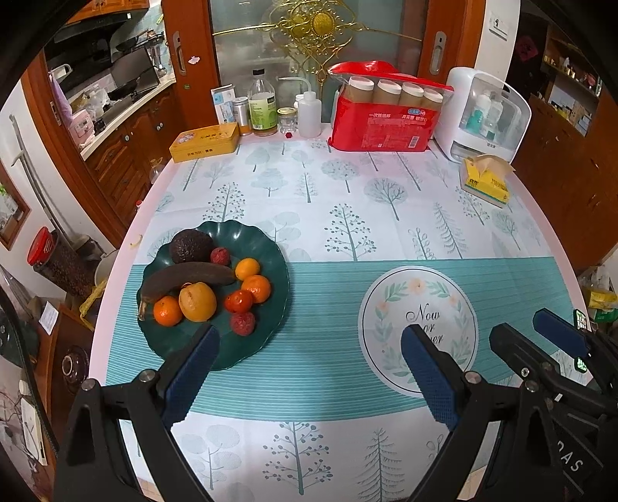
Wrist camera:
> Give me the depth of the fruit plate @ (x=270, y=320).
28.9cm
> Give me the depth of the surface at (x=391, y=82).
38.3cm
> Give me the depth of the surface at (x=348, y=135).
48.6cm
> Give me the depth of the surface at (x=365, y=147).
52.2cm
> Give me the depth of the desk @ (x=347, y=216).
41.1cm
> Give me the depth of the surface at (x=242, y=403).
24.7cm
